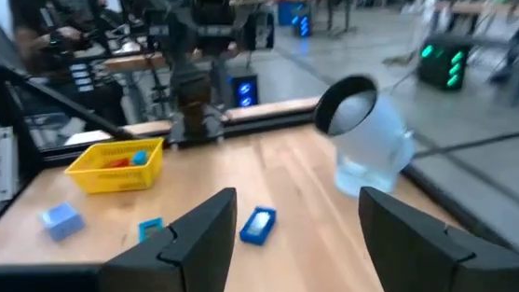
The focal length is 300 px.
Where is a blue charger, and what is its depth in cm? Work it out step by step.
Pixel: (256, 229)
Endpoints: (248, 220), (269, 231)
Size in pixels = sqrt((269 - 248)^2 + (231 - 220)^2) = 24 px
True size: about 3.7 cm
Distance from the camera = focal length * true size / size in pixels = 300 * 3.7 / 24 = 46.2 cm
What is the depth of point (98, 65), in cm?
184.5
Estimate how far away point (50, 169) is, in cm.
67.1
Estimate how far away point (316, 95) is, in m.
3.496
